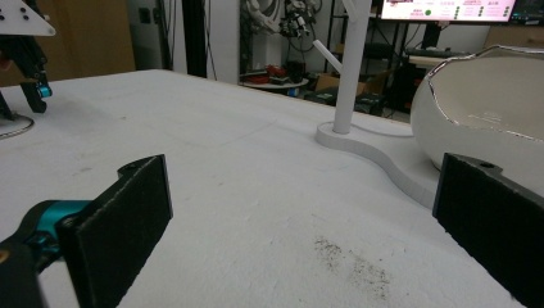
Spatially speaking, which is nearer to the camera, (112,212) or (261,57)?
(112,212)

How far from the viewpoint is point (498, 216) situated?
2.79 inches

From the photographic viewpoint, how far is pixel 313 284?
0.505 feet

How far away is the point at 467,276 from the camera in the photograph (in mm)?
162

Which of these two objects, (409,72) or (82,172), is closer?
(82,172)

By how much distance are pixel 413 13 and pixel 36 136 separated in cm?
167.7

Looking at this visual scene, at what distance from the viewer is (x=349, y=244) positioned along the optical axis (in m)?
0.183

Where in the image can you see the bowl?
(488, 109)

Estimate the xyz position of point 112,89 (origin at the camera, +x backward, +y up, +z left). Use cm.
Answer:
(-52.3, 12.1, 30.1)

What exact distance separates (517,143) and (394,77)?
2.659 meters

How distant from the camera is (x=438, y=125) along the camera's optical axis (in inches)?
8.60

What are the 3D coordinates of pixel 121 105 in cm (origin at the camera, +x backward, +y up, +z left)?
(-43.3, 7.4, 23.5)

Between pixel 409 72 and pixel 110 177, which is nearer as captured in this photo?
pixel 110 177

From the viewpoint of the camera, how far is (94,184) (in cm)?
23.4

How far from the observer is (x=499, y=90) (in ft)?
0.841

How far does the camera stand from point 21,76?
1544 millimetres

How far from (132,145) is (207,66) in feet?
4.517

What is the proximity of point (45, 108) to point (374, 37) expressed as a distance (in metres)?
3.145
